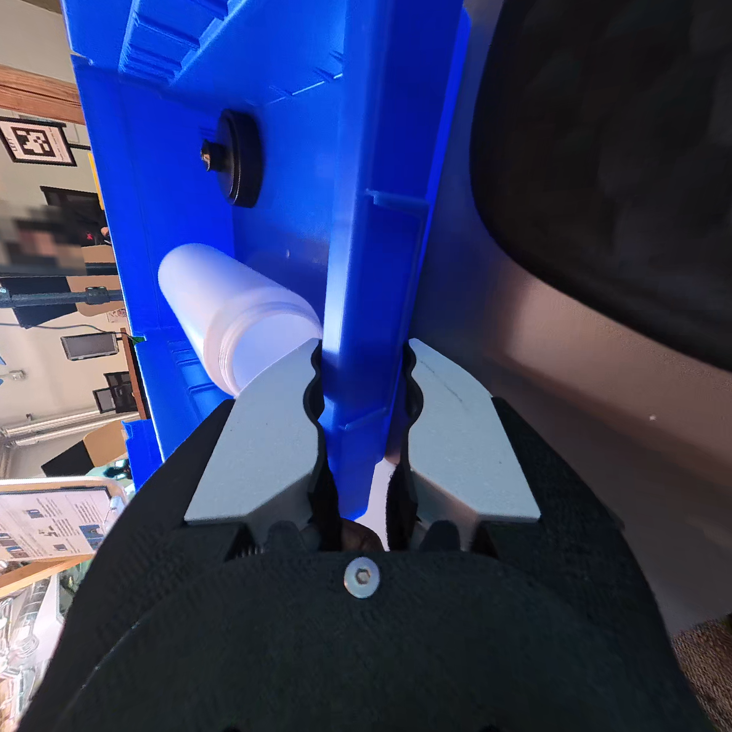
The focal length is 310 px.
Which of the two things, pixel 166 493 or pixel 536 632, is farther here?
pixel 166 493

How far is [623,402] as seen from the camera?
0.085m

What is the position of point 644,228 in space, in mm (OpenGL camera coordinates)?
(57, 28, -63)

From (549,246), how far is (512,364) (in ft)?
0.140

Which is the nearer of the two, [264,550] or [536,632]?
[536,632]

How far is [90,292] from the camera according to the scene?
0.669 meters

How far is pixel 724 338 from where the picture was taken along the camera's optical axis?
0.058 metres

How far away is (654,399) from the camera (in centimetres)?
7.9

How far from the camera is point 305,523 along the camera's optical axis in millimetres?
76

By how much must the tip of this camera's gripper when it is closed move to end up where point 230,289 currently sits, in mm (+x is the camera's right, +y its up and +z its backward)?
(-69, 30, -15)

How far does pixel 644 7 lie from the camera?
0.188 ft

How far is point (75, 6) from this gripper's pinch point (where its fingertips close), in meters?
0.249

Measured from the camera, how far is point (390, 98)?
0.075m

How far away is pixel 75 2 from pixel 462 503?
1.011 feet

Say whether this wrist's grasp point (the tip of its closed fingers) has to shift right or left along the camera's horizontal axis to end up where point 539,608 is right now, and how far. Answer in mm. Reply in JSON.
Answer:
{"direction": "right", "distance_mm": 27}

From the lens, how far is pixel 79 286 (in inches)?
59.42

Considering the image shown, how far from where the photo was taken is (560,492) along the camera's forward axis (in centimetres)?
6.6

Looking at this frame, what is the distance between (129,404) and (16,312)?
1959 millimetres

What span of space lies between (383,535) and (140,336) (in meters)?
0.294

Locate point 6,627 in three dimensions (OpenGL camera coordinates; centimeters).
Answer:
(-451.9, -328.3, -385.8)

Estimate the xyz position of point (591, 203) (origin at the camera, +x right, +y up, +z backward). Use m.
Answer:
(0.051, 0.037, -0.069)

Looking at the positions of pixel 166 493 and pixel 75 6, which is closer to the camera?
pixel 166 493

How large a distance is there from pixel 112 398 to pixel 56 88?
234.1cm

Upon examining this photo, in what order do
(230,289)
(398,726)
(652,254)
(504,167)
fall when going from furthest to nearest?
1. (230,289)
2. (504,167)
3. (652,254)
4. (398,726)

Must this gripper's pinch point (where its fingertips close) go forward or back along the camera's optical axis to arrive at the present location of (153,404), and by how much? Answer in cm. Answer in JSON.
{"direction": "forward", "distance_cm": 8.4}

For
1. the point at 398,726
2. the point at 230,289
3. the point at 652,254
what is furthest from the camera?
the point at 230,289

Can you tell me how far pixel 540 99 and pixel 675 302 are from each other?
0.056 meters
